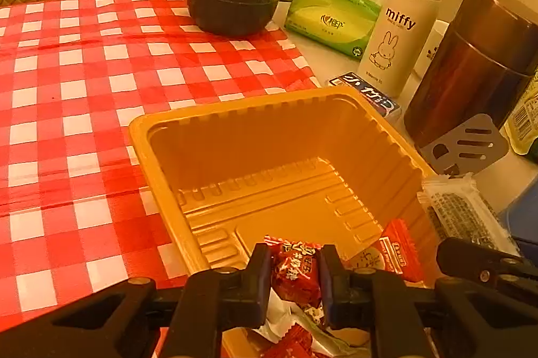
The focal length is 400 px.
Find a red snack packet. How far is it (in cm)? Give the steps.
Position in the image: (296, 270)
Endpoints: (291, 241), (294, 303)
Apparent size = √((294 − 291)² + (303 − 241)²) = 62 px
Real size ≈ 2.2 cm
Depth = focal length × real size ÷ apparent size = 400 × 2.2 ÷ 62 = 14.2 cm
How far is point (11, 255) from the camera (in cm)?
21.9
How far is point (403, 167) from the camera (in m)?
0.321
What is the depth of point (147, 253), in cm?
26.0
